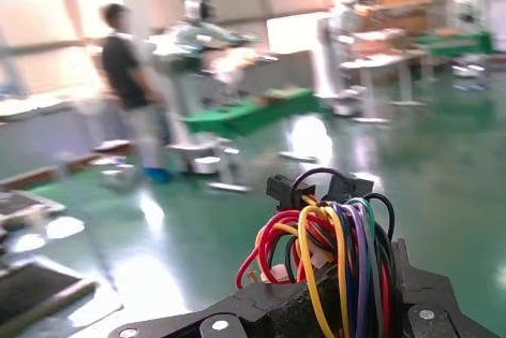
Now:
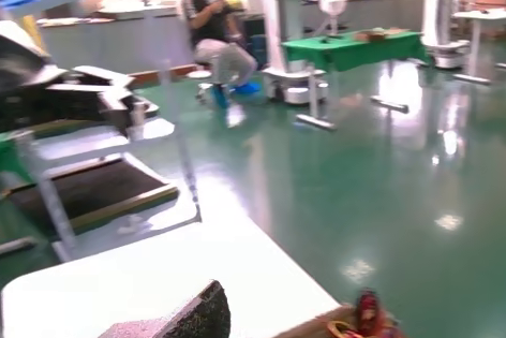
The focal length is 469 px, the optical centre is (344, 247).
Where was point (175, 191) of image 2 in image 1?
[92, 284]
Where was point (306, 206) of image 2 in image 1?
[233, 271]
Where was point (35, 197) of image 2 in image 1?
out of view
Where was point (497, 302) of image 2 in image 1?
hidden
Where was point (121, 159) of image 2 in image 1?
[31, 263]
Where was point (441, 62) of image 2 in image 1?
[340, 110]
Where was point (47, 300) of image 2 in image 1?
out of view
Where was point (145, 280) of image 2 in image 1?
out of view
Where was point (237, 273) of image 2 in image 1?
out of view
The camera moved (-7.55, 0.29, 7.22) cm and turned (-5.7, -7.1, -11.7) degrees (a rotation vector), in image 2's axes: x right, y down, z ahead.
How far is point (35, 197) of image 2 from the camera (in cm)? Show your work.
Match in image 1: out of view, so can't triangulate
Estimated depth ≈ 184.1 cm
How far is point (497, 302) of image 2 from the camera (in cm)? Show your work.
Match in image 1: hidden, so can't triangulate
Estimated depth ≈ 201.8 cm
